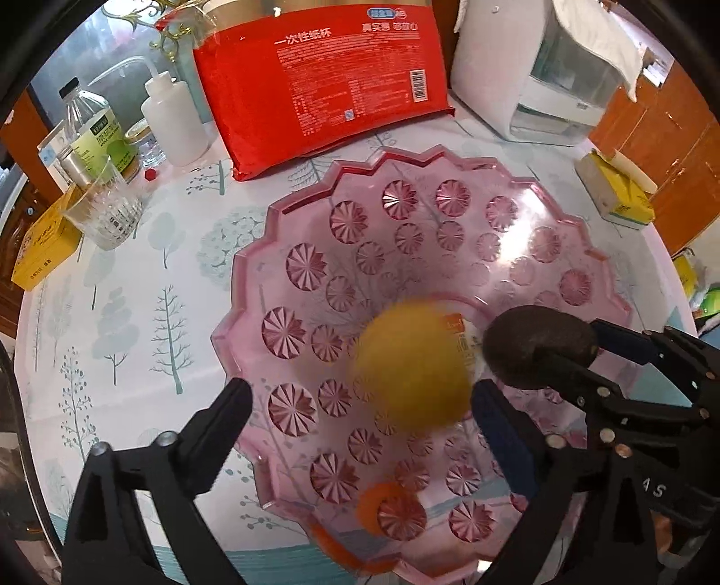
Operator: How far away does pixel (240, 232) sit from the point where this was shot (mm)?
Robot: The camera is separated from pixel (240, 232) by 227 millimeters.
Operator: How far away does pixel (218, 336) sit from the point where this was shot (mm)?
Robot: The camera is separated from pixel (218, 336) by 121 millimeters.
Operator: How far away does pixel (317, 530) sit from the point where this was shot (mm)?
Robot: The camera is separated from pixel (317, 530) by 91 millimeters.
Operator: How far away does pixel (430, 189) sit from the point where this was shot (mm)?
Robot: The camera is separated from pixel (430, 189) by 190 millimeters.
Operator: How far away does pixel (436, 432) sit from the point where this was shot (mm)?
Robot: The camera is separated from pixel (436, 432) by 166 millimeters.
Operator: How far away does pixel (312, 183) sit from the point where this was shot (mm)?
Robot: The camera is separated from pixel (312, 183) by 251 millimeters.
